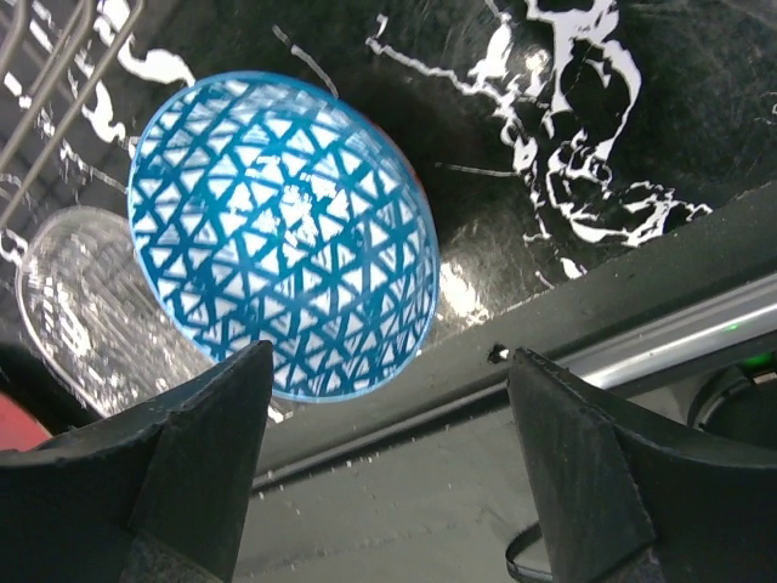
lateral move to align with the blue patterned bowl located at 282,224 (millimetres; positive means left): +46
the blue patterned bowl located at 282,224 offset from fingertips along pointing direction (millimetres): 76
